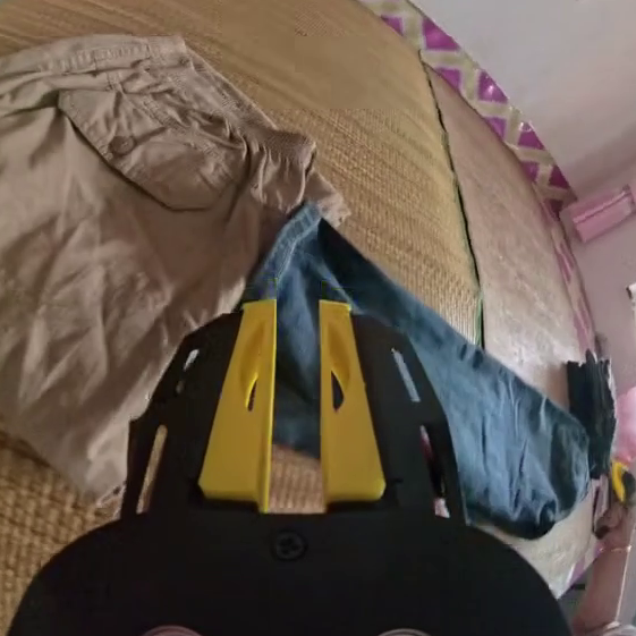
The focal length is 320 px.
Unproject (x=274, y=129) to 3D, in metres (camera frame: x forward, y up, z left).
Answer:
(0.362, 0.239, 0.053)

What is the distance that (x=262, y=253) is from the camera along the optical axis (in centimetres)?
27.5

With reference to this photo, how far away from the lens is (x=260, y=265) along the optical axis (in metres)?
0.270

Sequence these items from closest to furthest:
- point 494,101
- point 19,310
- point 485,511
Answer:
1. point 19,310
2. point 485,511
3. point 494,101

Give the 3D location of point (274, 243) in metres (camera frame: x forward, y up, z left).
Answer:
(0.286, 0.069, 0.039)

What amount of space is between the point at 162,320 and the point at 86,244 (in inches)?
3.34

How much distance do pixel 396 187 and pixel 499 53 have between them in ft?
5.554

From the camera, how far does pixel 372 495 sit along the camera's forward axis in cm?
6.4

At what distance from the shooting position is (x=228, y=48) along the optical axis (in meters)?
0.457

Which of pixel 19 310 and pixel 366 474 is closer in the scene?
pixel 366 474

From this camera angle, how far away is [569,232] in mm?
1941

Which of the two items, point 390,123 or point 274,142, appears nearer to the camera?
point 274,142

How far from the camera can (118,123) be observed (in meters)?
0.235

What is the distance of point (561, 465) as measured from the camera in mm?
681

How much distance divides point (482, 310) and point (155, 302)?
2.019 feet

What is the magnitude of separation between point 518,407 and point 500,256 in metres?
0.444

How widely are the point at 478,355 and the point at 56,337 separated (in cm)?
57.3

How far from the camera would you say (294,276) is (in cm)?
31.7

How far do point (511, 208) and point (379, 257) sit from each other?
104.6 centimetres

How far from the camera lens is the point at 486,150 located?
1280 millimetres

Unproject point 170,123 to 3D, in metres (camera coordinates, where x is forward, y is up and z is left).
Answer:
(0.274, 0.203, 0.153)

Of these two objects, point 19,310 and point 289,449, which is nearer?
point 19,310

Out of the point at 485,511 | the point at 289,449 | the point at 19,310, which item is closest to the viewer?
the point at 19,310
